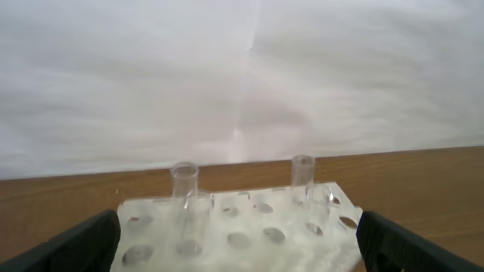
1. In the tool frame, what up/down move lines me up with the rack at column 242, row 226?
Down 2.3 inches.
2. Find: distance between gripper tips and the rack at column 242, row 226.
3.2 inches.
